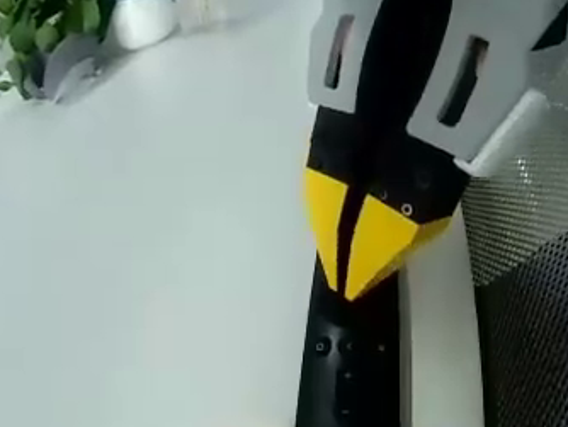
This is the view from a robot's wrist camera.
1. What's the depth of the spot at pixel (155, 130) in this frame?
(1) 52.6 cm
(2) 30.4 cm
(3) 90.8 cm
(2) 30.4 cm
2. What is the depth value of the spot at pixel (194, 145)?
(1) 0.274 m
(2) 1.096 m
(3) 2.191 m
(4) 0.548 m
(1) 0.274 m
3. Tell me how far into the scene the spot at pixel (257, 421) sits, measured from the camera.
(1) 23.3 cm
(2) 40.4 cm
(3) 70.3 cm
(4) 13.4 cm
(4) 13.4 cm
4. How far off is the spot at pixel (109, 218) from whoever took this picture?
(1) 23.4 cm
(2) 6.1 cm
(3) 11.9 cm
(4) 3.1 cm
(1) 23.4 cm
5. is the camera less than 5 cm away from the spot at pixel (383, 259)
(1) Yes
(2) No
(2) No
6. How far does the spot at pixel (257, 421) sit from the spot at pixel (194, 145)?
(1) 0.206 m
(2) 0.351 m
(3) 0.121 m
(1) 0.206 m
